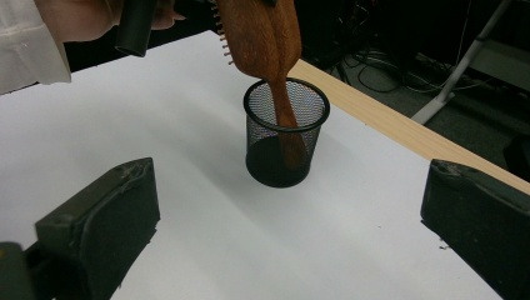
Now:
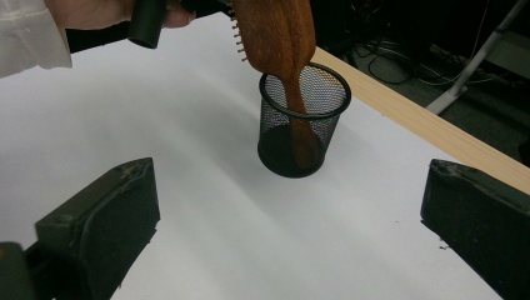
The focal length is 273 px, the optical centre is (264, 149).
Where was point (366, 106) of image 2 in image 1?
[350, 116]
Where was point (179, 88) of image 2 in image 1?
[170, 104]
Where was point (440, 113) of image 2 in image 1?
[429, 119]
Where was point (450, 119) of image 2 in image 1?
[439, 125]
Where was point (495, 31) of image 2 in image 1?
[476, 40]
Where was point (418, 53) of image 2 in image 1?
[405, 62]
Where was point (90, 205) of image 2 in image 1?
on the gripper
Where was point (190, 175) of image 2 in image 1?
[181, 188]
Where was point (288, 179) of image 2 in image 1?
[275, 189]
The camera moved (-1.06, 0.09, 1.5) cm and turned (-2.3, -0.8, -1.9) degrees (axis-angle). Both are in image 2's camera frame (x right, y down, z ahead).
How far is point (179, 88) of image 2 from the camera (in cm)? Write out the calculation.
Match in image 1: (170, 104)
Lens distortion: small
Without the rotation = (170, 104) rotated by (2.3, 0.8, 1.9) degrees = (175, 90)
Shift in x = 175 - 179 = -4 px, too small to triangulate
Depth by eye ~ 40.0 cm
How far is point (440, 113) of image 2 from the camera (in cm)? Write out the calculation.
Match in image 1: (429, 119)
Lens distortion: small
Without the rotation = (429, 119) rotated by (2.3, 0.8, 1.9) degrees = (436, 113)
Shift in x = 436 - 440 = -4 px, too small to triangulate
Depth by eye ~ 139.4 cm
